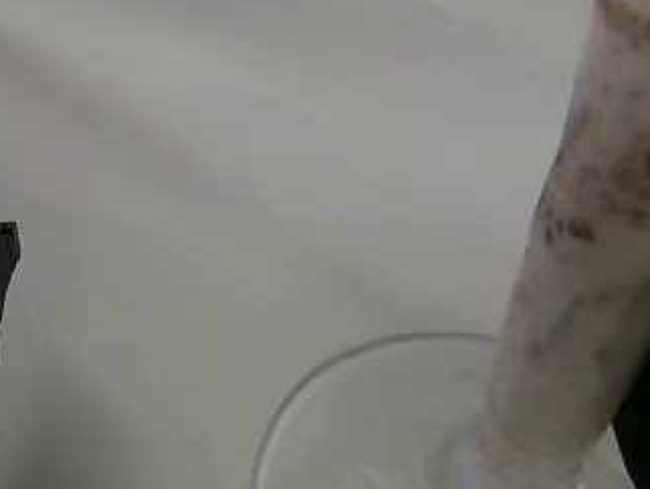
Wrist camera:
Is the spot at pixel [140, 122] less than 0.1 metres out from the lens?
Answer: nope
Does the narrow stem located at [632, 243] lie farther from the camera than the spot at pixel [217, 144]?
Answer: nope
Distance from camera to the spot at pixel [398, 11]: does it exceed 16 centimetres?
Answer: yep
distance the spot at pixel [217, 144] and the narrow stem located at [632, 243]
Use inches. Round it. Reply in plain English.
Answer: Measured point to point, the spot at pixel [217, 144] and the narrow stem located at [632, 243] are 5 inches apart.
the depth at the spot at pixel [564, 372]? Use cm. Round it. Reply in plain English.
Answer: In this image, the depth of the spot at pixel [564, 372] is roughly 9 centimetres.
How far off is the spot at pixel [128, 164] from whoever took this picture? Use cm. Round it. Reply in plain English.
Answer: The distance between the lens and the spot at pixel [128, 164] is 17 centimetres.
